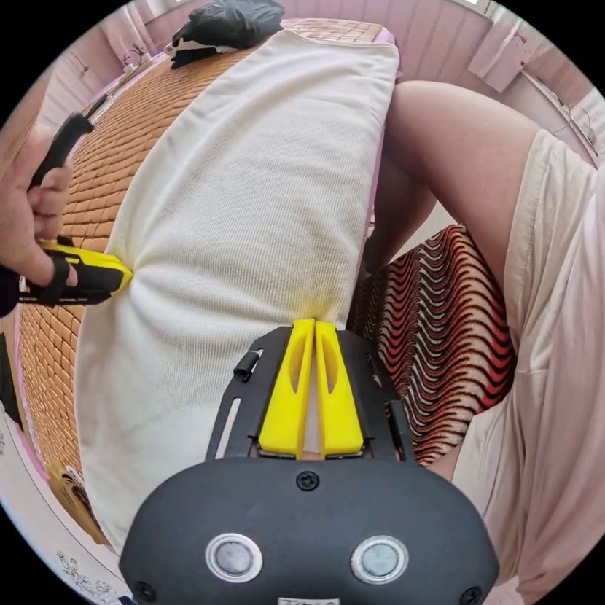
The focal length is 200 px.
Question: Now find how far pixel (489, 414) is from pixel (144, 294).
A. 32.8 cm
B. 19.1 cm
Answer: A

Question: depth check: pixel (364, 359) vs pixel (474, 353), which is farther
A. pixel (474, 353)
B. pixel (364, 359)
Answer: A

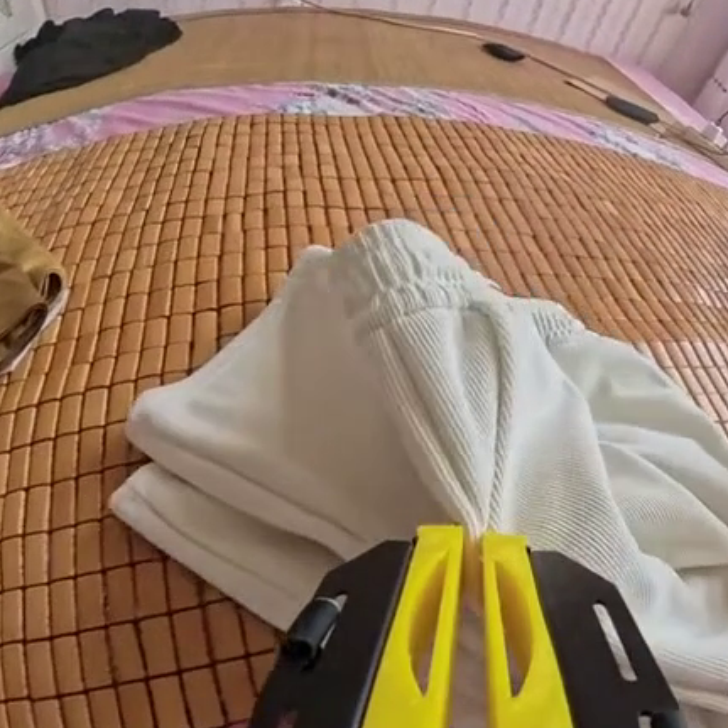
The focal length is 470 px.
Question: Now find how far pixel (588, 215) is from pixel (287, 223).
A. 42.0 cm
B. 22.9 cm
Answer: A

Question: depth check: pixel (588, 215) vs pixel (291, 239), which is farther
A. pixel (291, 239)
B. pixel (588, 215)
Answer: B

